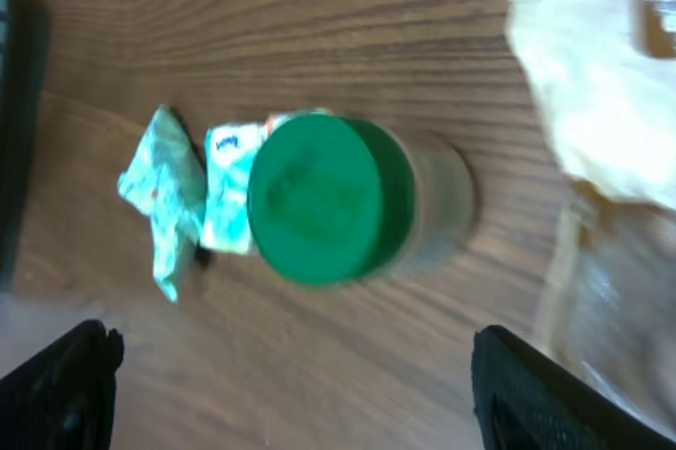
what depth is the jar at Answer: 181 millimetres.
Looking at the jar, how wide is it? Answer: 57 millimetres.
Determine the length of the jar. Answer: 100 millimetres.
